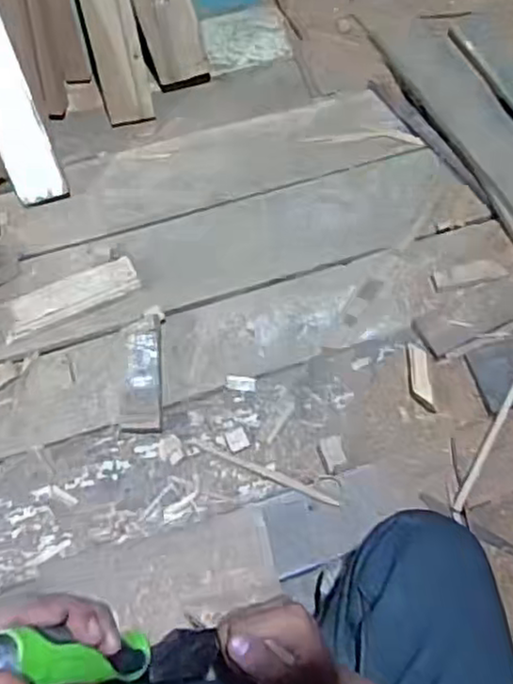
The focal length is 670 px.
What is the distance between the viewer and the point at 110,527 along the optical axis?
3.028 feet

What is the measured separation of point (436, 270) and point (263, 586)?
0.56m

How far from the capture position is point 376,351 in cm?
101.1

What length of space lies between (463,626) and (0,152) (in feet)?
3.23

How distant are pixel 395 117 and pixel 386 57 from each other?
16.5cm

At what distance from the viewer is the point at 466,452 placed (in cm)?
91.9

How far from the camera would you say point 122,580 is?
852mm

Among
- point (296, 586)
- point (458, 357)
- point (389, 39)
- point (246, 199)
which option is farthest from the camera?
point (389, 39)

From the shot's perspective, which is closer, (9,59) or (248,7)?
(9,59)

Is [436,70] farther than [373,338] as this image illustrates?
Yes

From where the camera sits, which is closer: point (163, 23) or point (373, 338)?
point (373, 338)

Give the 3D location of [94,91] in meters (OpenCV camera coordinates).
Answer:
(-0.321, -0.497, 1.319)

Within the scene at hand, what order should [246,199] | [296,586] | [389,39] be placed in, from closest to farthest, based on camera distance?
[296,586] < [246,199] < [389,39]

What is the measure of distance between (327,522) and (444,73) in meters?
0.88

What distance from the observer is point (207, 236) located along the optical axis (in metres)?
1.13

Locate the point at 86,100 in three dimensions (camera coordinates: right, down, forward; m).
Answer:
(-0.336, -0.478, 1.315)

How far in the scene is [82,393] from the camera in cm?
101.4

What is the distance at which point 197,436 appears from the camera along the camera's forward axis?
3.158 feet

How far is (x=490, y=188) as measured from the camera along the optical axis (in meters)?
1.12

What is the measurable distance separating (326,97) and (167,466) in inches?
30.96

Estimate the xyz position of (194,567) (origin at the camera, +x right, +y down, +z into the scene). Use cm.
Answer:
(-7.5, 27.5, 84.2)

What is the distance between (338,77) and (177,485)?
0.86 metres

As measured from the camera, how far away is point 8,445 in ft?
3.23
